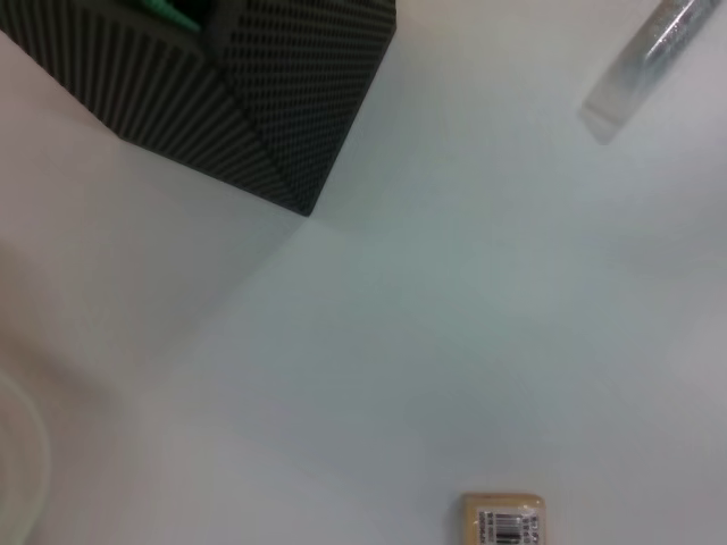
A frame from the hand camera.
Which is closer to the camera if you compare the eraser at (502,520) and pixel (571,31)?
the eraser at (502,520)

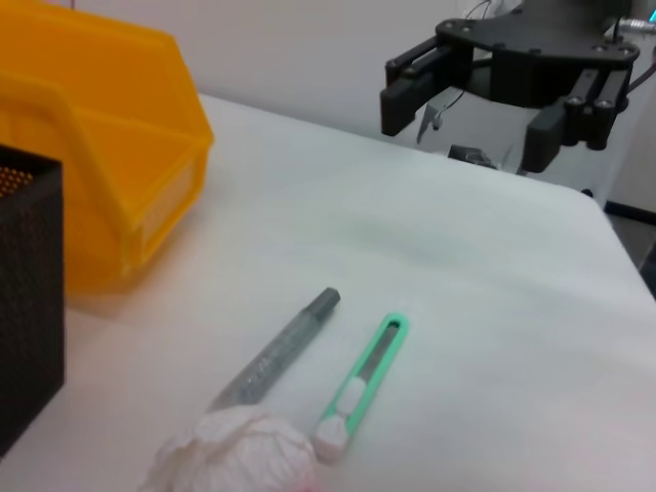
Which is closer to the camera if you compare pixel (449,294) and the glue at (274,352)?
the glue at (274,352)

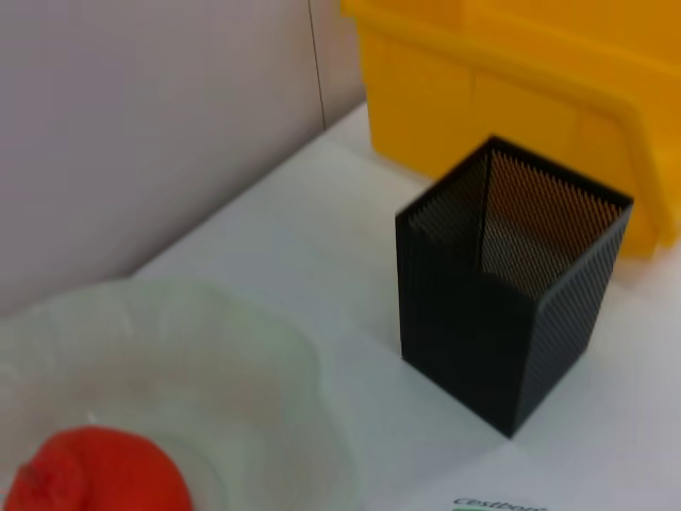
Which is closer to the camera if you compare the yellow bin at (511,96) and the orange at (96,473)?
the orange

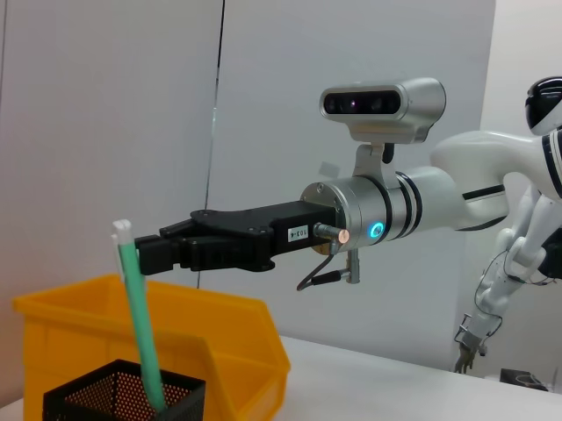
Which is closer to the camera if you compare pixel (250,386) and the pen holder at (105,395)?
the pen holder at (105,395)

